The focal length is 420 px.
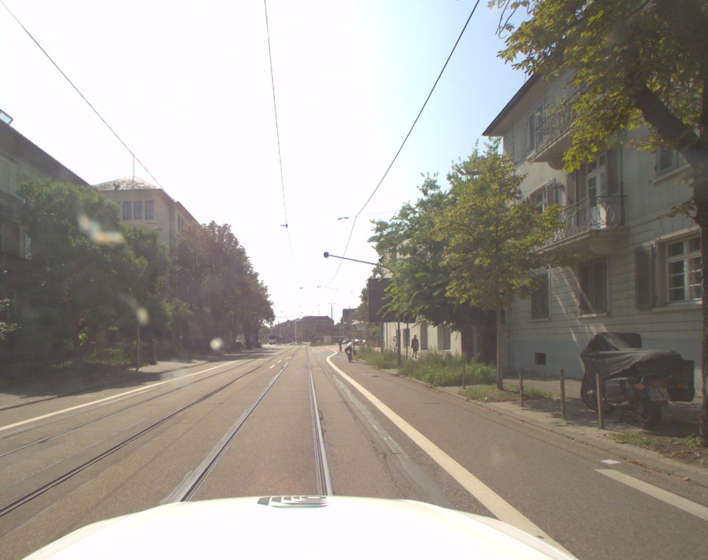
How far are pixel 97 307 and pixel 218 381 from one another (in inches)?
286

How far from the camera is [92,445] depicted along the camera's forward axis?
563cm

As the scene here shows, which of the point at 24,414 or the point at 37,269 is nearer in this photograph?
the point at 24,414

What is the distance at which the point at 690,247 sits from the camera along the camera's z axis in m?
11.9

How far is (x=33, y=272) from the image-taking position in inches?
686

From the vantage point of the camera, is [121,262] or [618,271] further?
[121,262]

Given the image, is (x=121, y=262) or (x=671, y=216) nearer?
(x=671, y=216)

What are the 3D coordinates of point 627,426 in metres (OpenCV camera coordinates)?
(4.36, 2.40, 7.40)

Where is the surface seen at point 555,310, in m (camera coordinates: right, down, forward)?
(7.19, 1.21, 16.84)

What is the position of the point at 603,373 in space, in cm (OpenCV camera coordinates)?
(428, 167, 804)

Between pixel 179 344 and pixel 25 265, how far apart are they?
53.2ft

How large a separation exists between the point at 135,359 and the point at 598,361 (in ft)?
81.5

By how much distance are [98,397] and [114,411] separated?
375 centimetres

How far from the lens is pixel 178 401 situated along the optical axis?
33.4ft

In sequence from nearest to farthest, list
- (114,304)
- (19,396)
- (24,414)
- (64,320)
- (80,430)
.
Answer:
(80,430) → (24,414) → (19,396) → (64,320) → (114,304)

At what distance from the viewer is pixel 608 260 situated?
14.3 m

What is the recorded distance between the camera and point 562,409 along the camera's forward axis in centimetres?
935

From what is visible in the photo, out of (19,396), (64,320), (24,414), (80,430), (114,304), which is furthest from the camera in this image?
(114,304)

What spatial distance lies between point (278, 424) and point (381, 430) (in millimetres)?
1923

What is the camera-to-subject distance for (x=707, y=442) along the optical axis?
579 cm

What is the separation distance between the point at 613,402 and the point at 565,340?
877 centimetres

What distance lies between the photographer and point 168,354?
3388 cm

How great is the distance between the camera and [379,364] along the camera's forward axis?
2435cm
